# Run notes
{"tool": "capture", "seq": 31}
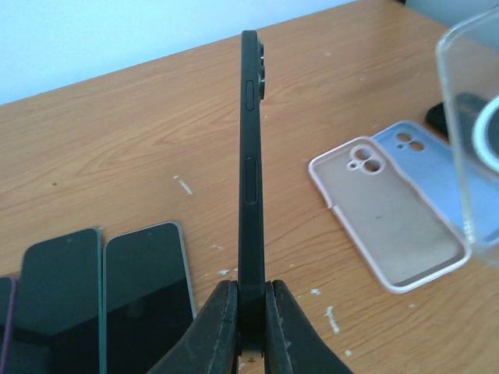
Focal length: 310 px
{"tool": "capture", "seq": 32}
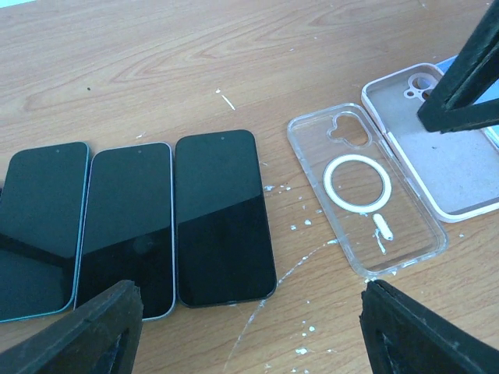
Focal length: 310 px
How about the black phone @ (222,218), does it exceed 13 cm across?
No
